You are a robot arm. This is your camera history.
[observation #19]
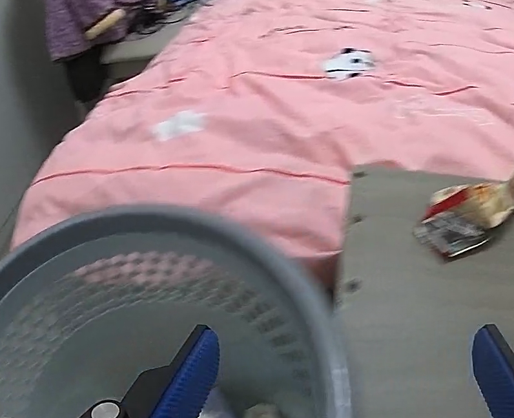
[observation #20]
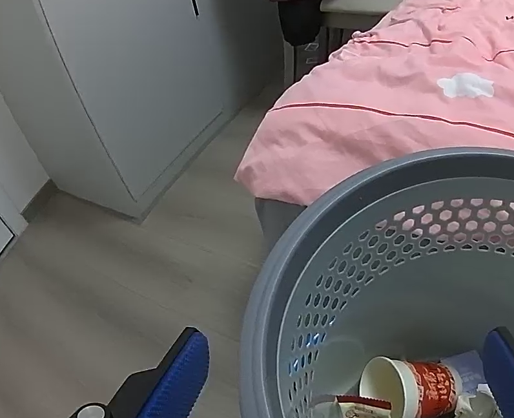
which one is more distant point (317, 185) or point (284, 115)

Point (284, 115)

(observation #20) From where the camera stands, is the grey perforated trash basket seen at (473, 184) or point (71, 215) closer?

The grey perforated trash basket seen at (473, 184)

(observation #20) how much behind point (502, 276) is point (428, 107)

178 mm

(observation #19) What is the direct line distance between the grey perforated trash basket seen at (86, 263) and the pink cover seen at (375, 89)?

462 mm

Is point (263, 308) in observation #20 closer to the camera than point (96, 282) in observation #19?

Yes

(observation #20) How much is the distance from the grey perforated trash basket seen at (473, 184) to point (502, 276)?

92 mm

